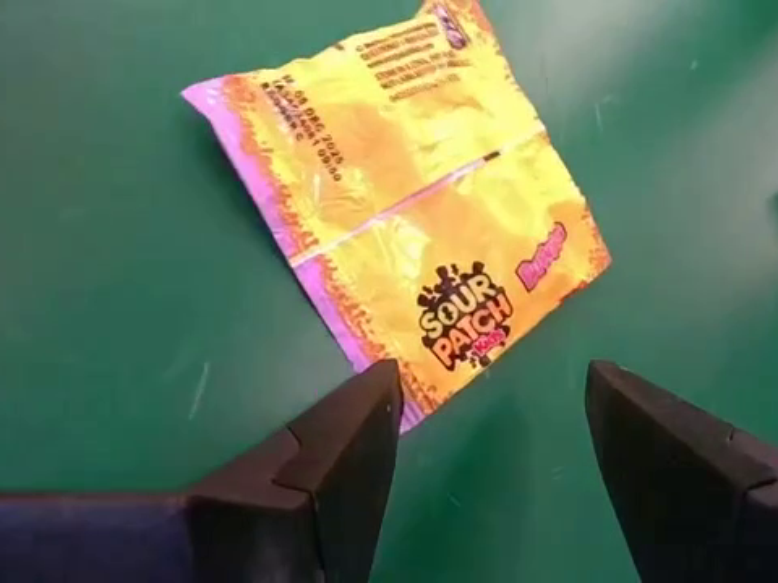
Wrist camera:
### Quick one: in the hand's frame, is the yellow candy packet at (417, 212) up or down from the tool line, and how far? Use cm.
up 3.3

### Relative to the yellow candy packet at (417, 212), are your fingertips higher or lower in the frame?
lower

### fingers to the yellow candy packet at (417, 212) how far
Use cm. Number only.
4.2

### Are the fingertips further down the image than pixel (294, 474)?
no

